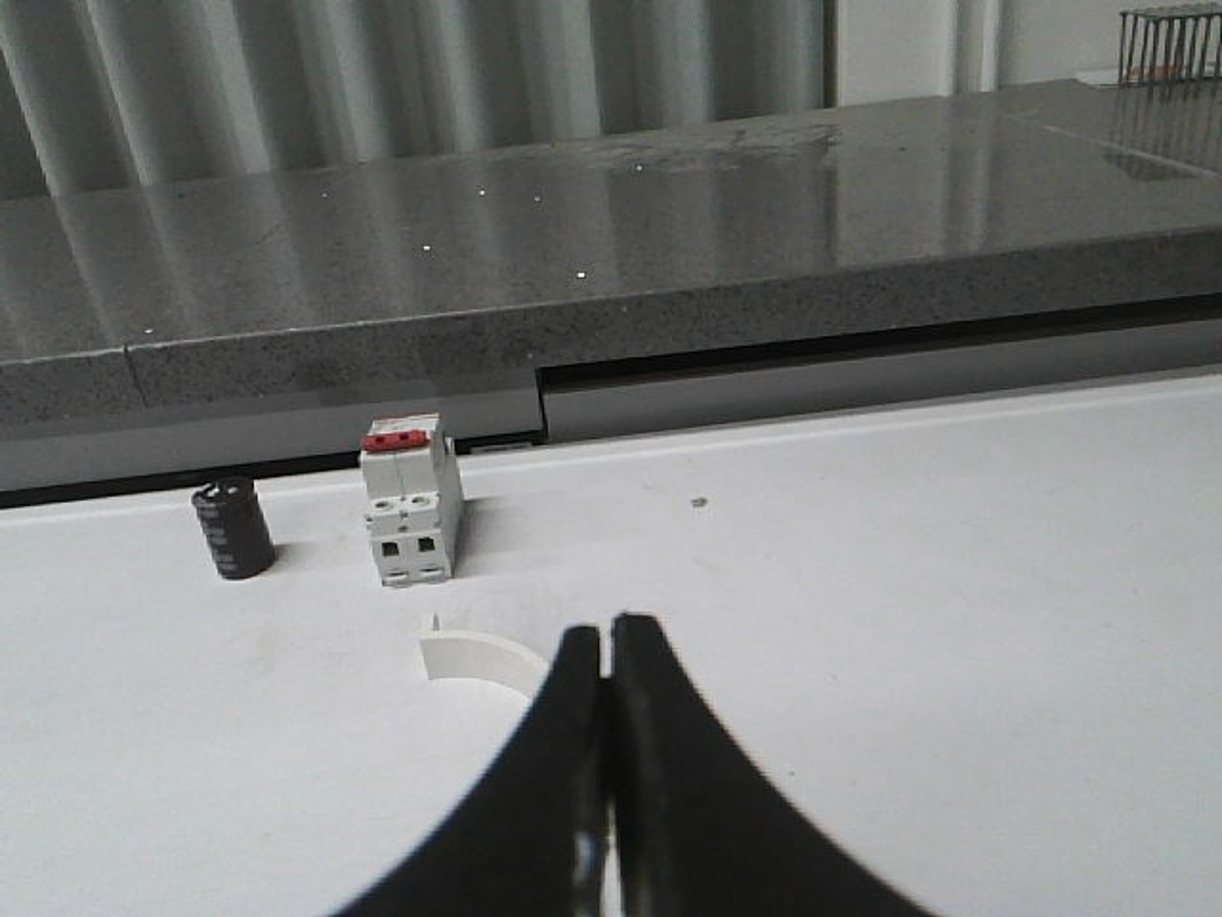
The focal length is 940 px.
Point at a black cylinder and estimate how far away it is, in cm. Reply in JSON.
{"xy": [226, 505], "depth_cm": 47.5}
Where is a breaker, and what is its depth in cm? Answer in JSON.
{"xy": [409, 463], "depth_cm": 45.6}
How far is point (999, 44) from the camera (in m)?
1.093
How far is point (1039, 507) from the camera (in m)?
0.472
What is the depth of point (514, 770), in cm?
8.1
